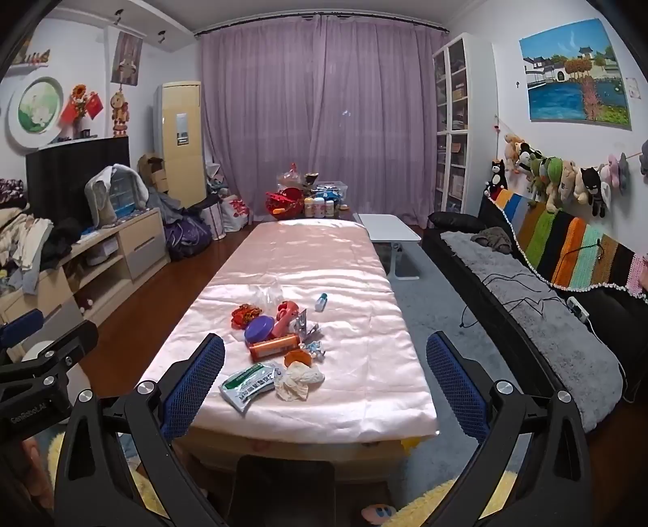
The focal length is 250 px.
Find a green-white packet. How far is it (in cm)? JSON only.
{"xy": [249, 383], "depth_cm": 36.6}
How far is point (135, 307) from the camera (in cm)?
122.7
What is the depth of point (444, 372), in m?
0.092
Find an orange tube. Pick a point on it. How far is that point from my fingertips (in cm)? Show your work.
Where the fingertips would meet: pixel (325, 335), depth ≈ 12.9 cm
Orange tube: pixel (273, 348), depth ≈ 44.0 cm
Forward = object depth - fingertip depth = 44.0 - 12.9 = 31.1 cm
Right of the fingertips ≈ -9.2 cm
Down from the fingertips ≈ 11.3 cm
Total distance = √(forward² + right² + down²) = √(31.1² + (-9.2)² + 11.3²) = 34.3 cm
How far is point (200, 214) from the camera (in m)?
2.086
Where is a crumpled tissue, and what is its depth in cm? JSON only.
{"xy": [299, 379], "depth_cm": 37.8}
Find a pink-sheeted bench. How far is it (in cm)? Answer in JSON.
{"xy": [364, 381], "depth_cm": 38.7}
